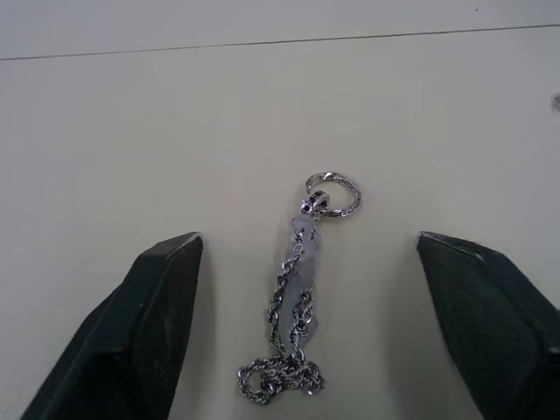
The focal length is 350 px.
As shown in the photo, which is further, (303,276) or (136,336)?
(303,276)

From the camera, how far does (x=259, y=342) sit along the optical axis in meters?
0.092

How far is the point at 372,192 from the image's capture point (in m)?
0.117

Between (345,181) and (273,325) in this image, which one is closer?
(273,325)

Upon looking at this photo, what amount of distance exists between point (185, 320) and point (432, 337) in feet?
0.208

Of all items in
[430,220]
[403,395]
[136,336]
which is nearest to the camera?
[136,336]

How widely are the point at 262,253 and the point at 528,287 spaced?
0.067 m

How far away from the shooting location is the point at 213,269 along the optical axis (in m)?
0.104

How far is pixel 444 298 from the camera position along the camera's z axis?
0.085 metres

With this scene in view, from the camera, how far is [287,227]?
11.1 cm

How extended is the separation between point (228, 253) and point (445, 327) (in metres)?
0.063

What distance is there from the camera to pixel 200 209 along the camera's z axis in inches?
4.62

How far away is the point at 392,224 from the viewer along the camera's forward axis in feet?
0.361

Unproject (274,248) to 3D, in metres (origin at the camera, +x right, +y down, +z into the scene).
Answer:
(-0.002, 0.012, 0.107)

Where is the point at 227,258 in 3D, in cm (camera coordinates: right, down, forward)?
(-1.6, 1.5, 10.6)

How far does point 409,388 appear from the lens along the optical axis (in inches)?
3.30

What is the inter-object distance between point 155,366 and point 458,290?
0.216ft
